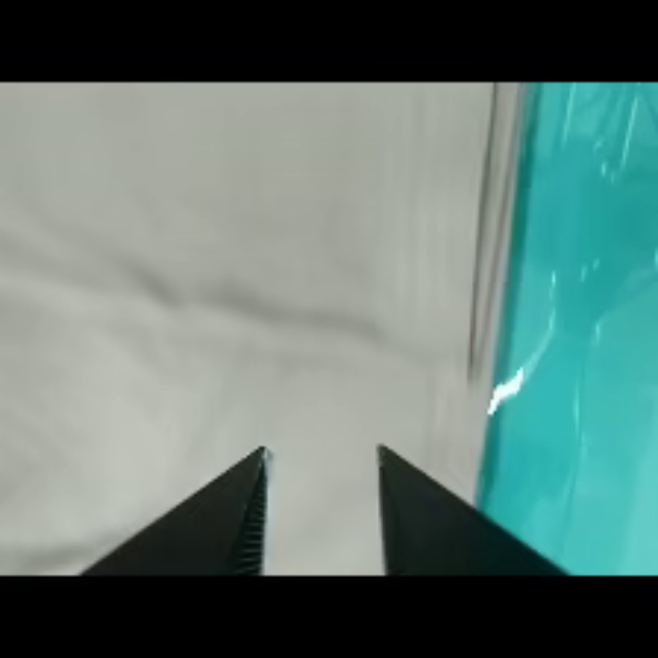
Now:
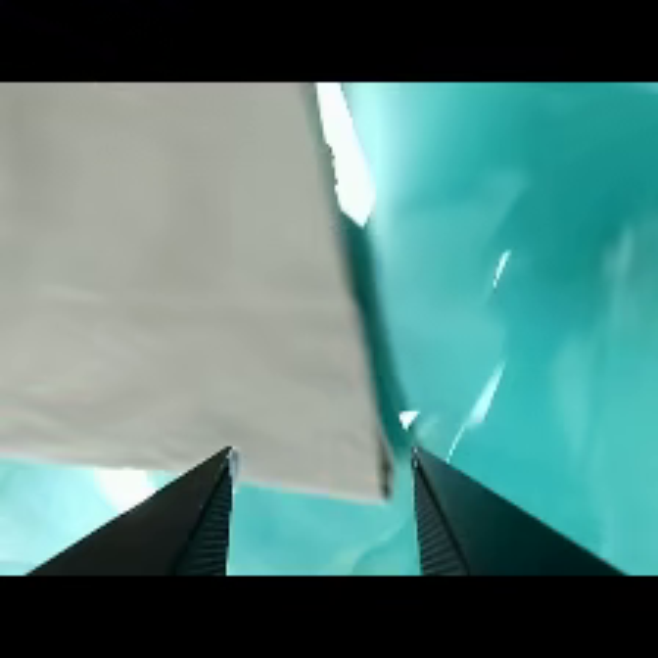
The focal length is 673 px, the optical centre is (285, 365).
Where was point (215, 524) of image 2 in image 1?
on the gripper
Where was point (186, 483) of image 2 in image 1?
on the gripper
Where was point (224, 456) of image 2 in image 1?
on the gripper
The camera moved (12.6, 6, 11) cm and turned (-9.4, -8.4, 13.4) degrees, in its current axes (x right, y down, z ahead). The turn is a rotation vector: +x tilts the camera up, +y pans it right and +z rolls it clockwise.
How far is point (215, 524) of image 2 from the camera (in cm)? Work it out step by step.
Same point in image 1: it moves with the camera, so can't triangulate
Depth ≈ 14.5 cm
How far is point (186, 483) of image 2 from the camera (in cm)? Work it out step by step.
Same point in image 1: it moves with the camera, so can't triangulate
Depth ≈ 14.0 cm
